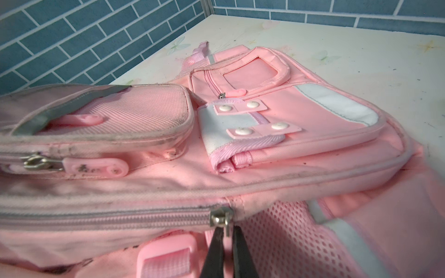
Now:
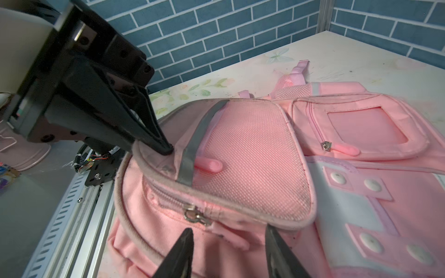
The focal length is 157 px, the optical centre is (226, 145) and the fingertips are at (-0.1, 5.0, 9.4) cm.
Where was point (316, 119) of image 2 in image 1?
[214, 81]
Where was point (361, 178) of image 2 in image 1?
[245, 103]
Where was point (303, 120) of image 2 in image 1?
[203, 85]
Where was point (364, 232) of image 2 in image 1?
[239, 129]
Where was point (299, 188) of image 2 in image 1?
[177, 117]
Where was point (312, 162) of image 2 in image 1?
[205, 106]
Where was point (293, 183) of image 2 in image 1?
[173, 115]
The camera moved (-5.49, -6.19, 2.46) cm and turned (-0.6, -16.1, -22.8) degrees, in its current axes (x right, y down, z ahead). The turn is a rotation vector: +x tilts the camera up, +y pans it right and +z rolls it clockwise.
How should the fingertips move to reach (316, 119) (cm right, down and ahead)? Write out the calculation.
In image 1: (214, 81)
Lens distortion: small
Corrected for the turn = (214, 81) rotated by (0.6, 16.1, 22.8) degrees = (285, 86)
Shift in y = 86 - 119 = -33 px
Pixels from centre = 86 - 145 = -59 px
Depth = (focal length * move down - pixels from centre * move ahead) / shift = (157 * (-6.19) - (-59) * 2.46) / (-33) = (-971.83 - (-145.14)) / (-33) = -826.69 / (-33) = 25.1 cm
Right of the camera: about 14.5 cm
Down from the camera: about -3.9 cm
Offset = (right, down, depth) - fingertips = (14.5, -3.9, 25.1) - (-0.1, 5.0, 9.4) = (14.6, -8.9, 15.7) cm
Between the fingers? no
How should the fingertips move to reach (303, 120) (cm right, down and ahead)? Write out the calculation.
In image 1: (203, 85)
Lens distortion: small
Corrected for the turn = (203, 85) rotated by (0.6, 16.1, 22.8) degrees = (272, 86)
Shift in y = 86 - 120 = -34 px
Pixels from centre = 86 - 145 = -59 px
Depth = (focal length * move down - pixels from centre * move ahead) / shift = (157 * (-6.19) - (-59) * 2.46) / (-34) = (-971.83 - (-145.14)) / (-34) = -826.69 / (-34) = 24.3 cm
Right of the camera: about 11.9 cm
Down from the camera: about -3.6 cm
Offset = (right, down, depth) - fingertips = (11.9, -3.6, 24.3) - (-0.1, 5.0, 9.4) = (12.0, -8.6, 14.9) cm
Between the fingers? no
